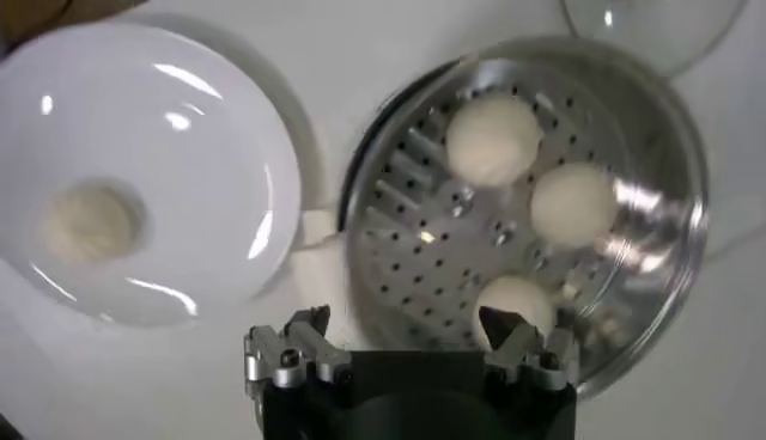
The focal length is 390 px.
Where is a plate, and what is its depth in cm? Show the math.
Pixel: (134, 114)
Endpoints: (150, 28), (150, 325)
Size in pixels = 325 - 28 = 297 px
Real size ≈ 32.3 cm
Distance = focal length · real size / size in pixels = 390 · 32.3 / 297 = 42.4 cm
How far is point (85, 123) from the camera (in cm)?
40.0
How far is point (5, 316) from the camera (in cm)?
43.3
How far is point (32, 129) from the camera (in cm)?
39.0
